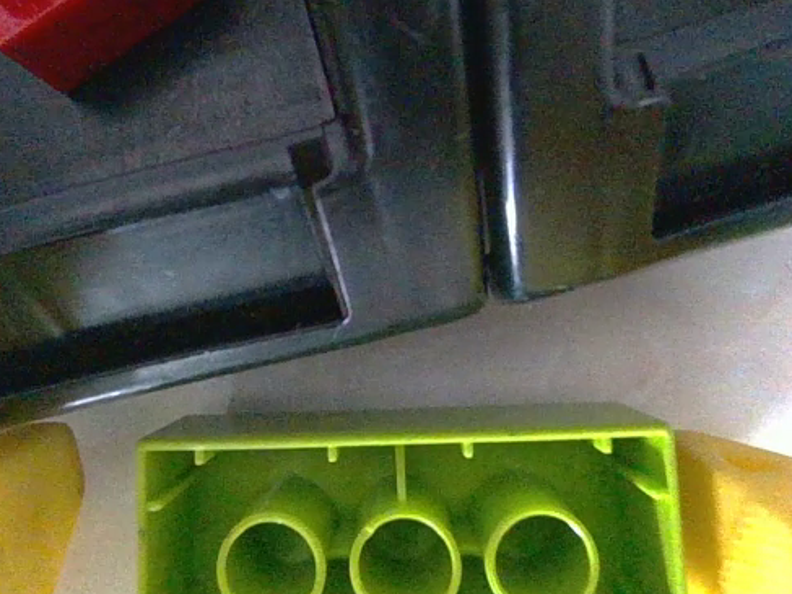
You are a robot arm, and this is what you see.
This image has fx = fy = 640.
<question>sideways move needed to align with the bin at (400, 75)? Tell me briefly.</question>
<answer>0.003 m right or so.</answer>
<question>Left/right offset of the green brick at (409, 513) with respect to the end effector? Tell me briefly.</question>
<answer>Probably 0.006 m right.</answer>
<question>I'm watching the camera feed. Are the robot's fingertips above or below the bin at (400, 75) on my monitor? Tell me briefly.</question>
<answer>The robot's fingertips appear below the bin at (400, 75) in the picture.</answer>
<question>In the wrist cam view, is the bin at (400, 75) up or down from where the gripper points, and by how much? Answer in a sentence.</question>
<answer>You need 0.061 m up.</answer>
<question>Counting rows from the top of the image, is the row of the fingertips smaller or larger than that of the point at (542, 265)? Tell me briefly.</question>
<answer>The row number is larger for the fingertips.</answer>
